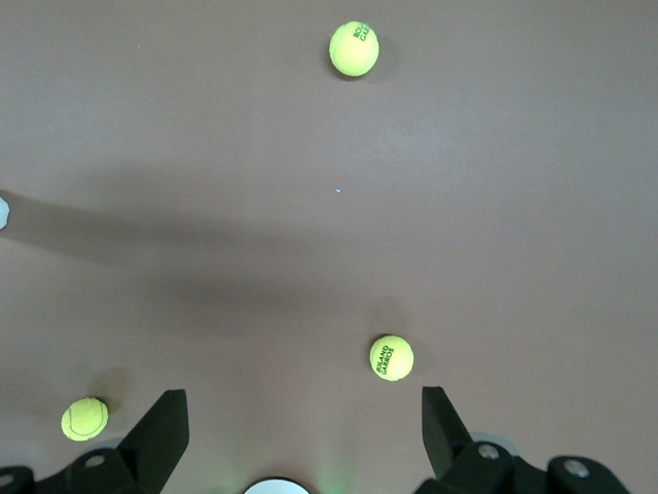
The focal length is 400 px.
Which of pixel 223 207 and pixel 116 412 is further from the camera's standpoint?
pixel 116 412

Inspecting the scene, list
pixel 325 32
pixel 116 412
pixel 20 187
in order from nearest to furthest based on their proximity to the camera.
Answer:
pixel 325 32 → pixel 20 187 → pixel 116 412

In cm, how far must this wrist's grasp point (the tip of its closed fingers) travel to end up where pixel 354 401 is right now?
56.1

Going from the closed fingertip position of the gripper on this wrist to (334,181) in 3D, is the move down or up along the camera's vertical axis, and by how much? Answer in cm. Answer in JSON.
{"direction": "up", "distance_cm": 16.3}

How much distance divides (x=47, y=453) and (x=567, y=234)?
0.973 m

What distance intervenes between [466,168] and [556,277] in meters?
0.233

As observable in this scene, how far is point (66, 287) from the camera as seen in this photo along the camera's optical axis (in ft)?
2.154

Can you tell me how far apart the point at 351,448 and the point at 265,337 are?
254mm

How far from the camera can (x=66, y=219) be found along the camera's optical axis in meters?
0.636

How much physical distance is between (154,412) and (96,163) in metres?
0.596

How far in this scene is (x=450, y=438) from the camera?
0.115 m

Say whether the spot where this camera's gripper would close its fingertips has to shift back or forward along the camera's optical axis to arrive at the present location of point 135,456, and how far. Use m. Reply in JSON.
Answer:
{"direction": "back", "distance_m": 0.050}

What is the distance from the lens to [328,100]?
596 millimetres

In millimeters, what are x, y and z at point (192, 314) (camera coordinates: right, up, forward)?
(-231, -109, 661)

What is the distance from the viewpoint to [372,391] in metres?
0.680

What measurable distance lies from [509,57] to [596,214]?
279mm

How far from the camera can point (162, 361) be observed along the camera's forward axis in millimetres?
677

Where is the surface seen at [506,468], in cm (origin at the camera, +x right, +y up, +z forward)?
(4.3, -5.4, 9.8)

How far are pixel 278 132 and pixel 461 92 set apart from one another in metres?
0.281

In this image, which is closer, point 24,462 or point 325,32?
point 325,32

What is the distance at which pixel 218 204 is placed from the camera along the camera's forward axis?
24.68 inches

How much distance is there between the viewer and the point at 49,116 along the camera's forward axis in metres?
0.607

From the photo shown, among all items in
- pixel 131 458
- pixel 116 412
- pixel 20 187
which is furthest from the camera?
pixel 116 412

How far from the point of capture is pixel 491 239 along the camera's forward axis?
63.0 centimetres

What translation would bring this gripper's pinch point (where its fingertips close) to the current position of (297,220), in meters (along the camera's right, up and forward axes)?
(-0.042, 0.104, 0.465)

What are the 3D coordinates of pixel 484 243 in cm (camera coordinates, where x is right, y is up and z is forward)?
(24.4, 0.8, 63.1)

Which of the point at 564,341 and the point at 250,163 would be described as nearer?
the point at 250,163
